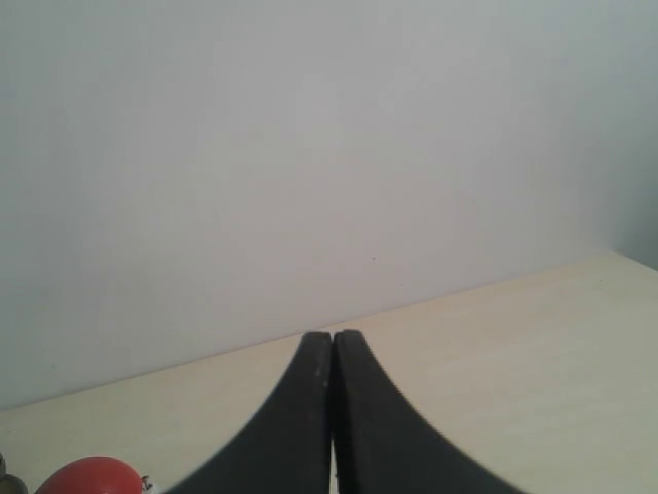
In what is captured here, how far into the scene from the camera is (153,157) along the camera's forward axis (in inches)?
23.69

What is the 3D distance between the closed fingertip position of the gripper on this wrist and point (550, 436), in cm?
38.3

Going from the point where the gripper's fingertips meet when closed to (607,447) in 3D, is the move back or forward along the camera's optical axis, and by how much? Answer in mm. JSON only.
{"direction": "forward", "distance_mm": 283}

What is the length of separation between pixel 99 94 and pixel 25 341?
333 millimetres

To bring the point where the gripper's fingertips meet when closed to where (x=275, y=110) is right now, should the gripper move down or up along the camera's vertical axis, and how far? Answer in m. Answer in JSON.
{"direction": "up", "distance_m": 0.172}

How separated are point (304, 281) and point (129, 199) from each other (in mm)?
242

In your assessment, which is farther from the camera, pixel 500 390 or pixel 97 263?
pixel 97 263

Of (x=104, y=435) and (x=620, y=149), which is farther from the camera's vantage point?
(x=620, y=149)

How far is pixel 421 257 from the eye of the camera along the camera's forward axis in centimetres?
68.5

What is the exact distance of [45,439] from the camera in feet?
1.946

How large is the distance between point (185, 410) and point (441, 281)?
1.201ft

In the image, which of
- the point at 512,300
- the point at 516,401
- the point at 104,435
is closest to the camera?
the point at 516,401

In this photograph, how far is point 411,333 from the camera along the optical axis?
0.634m

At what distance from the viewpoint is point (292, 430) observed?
76 millimetres

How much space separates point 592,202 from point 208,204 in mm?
509

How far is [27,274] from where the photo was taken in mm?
630

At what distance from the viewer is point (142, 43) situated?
1.847ft

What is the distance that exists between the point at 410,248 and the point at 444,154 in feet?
0.428

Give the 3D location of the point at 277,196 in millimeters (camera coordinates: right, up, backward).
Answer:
(-63, 39, -633)

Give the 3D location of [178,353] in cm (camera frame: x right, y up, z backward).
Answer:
(-20.1, -17.0, -68.6)

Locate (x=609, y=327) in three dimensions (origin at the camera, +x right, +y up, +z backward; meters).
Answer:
(0.306, -0.109, -0.556)

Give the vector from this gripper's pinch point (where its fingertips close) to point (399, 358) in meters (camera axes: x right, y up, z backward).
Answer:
(0.081, -0.118, -0.467)

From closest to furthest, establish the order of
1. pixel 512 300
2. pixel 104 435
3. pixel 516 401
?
1. pixel 516 401
2. pixel 104 435
3. pixel 512 300

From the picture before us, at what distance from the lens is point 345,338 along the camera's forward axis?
0.114m

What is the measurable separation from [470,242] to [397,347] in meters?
0.181

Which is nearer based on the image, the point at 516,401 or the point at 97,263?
the point at 516,401

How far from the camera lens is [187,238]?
637mm
